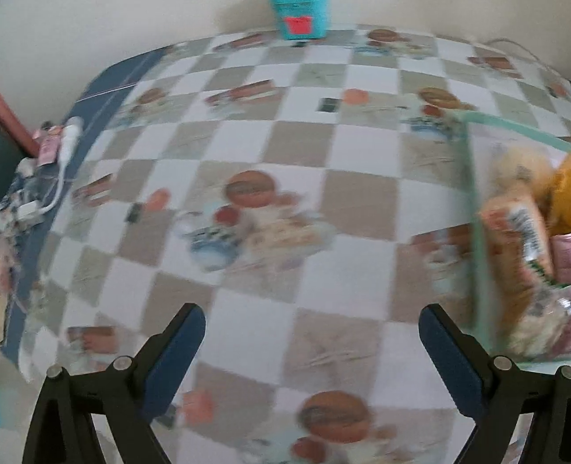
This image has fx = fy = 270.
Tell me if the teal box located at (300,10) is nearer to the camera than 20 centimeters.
Nope.

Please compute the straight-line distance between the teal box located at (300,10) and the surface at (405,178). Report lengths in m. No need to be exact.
0.30 meters.

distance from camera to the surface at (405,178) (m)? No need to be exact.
0.22 meters.

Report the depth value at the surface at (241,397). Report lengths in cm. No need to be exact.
17 centimeters.

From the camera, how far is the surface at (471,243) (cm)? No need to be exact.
18 centimeters.

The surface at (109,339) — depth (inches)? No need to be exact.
8 inches.

